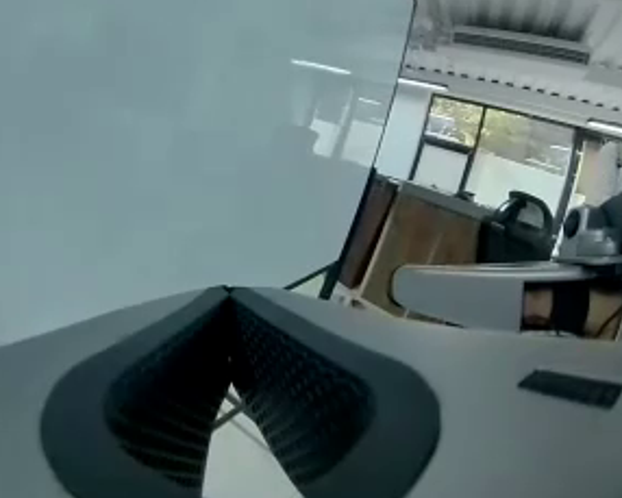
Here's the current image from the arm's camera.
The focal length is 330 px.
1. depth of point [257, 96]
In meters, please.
0.384 m.
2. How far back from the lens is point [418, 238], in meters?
2.451 m.
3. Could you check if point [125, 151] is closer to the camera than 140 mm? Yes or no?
No.
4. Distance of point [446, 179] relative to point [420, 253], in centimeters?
386.1 cm.
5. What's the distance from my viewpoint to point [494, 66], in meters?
3.403 m.
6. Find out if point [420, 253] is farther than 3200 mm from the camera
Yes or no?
No.
